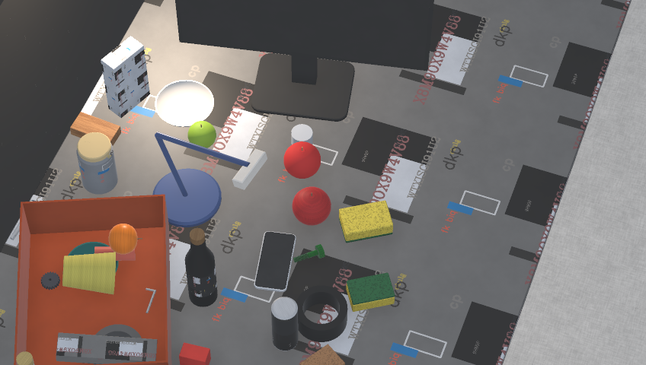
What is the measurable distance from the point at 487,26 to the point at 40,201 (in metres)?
1.140

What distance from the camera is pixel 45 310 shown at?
3.493 meters

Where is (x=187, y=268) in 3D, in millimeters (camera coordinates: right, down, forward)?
(-273, 175, 3402)

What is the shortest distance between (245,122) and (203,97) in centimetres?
11.6

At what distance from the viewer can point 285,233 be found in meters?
3.598

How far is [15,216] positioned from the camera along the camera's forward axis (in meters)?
4.138

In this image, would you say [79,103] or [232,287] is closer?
[232,287]

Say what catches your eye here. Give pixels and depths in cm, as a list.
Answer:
- block (94, 125): 373.9 cm

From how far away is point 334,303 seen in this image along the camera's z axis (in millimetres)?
3484

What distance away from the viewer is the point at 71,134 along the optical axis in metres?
3.755

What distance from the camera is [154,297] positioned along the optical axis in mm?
3512

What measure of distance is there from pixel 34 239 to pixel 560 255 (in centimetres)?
167.4

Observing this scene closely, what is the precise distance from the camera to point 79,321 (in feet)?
11.412

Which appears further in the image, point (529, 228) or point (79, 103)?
point (79, 103)

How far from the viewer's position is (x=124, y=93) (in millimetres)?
3732

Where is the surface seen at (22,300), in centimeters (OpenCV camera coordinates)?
(-61.1, 24.1, 342.4)

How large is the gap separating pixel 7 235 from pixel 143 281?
0.714 m

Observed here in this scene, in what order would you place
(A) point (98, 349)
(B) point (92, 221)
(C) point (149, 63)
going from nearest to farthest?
(A) point (98, 349) → (B) point (92, 221) → (C) point (149, 63)
